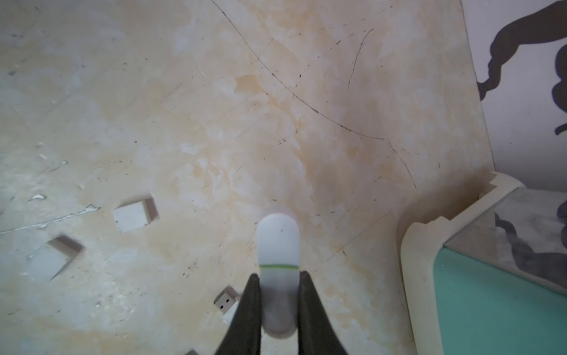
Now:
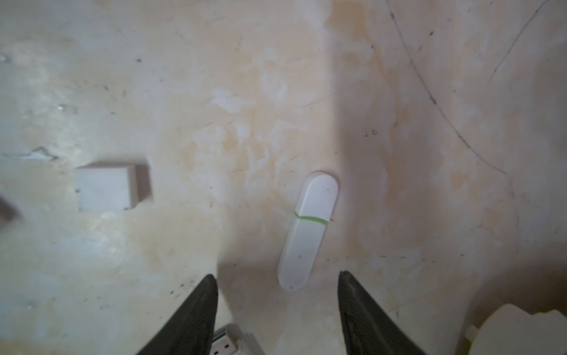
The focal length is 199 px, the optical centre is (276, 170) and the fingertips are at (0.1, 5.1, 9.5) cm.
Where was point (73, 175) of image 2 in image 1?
[112, 213]
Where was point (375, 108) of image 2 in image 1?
[280, 126]
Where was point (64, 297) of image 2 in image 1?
[117, 293]
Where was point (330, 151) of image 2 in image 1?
[260, 159]
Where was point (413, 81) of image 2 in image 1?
[299, 104]
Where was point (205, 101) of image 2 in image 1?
[177, 152]
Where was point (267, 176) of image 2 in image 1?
[225, 184]
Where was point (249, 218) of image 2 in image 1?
[221, 213]
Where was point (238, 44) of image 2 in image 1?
[189, 117]
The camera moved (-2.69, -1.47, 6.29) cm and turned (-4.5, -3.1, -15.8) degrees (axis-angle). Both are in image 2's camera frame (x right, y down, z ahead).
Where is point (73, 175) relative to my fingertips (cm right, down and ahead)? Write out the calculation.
Match in image 1: (112, 213)
Lens distortion: small
Corrected for the turn = (112, 213) rotated by (4.5, 3.1, 15.8) degrees = (127, 153)
Shift in x = 127 - 73 = 54 px
Pixels from centre = 127 - 276 = -149 px
Depth = (focal length * move right - pixels from centre * move ahead) / shift = (199 * (-2.69) - (-149) * 6.29) / 54 = (-535.31 - (-937.21)) / 54 = 401.9 / 54 = 7.4 cm
Right of the camera = (x - centre x) * depth / focal length = (73 - 276) * 7.4 / 199 = -7.5 cm
Down from the camera = (y - centre y) * depth / focal length = (175 - 170) * 7.4 / 199 = 0.2 cm
Offset = (right, down, depth) - fingertips = (-7.5, 0.2, 7.4) - (0.1, 5.1, 9.5) = (-7.6, -4.9, -2.1) cm
Between the fingers? no
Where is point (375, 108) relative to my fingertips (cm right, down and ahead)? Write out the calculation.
Match in image 1: (280, 126)
Lens distortion: small
Corrected for the turn = (280, 126) rotated by (4.5, 3.1, 15.8) degrees = (305, 114)
Shift in x = 305 - 375 = -70 px
Pixels from centre = 305 - 276 = 29 px
Depth = (focal length * move right - pixels from centre * move ahead) / shift = (199 * (-2.69) - 29 * 6.29) / (-70) = (-535.31 - 182.41) / (-70) = -717.72 / (-70) = 10.3 cm
Right of the camera: about 5.2 cm
Down from the camera: about -3.0 cm
Offset = (right, down, depth) - fingertips = (5.2, -3.0, 10.3) - (0.1, 5.1, 9.5) = (5.1, -8.1, 0.8) cm
Between the fingers? no
